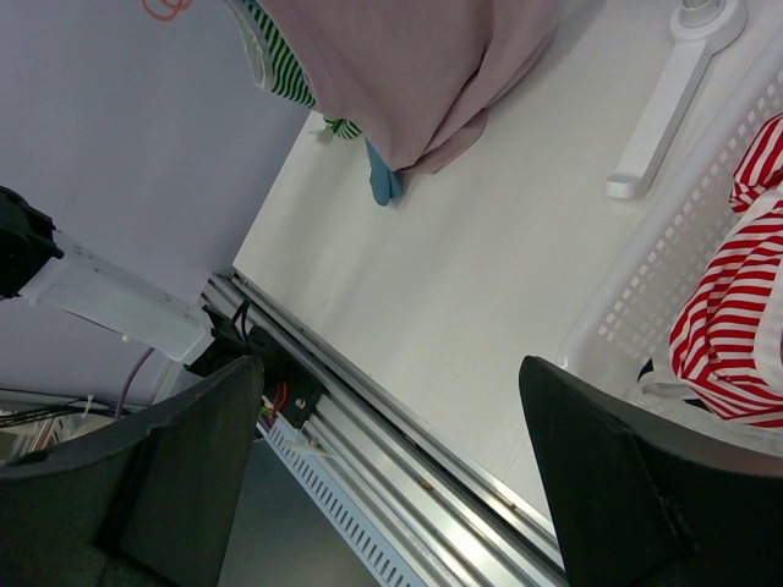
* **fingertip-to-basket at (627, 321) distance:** 10.6 inches
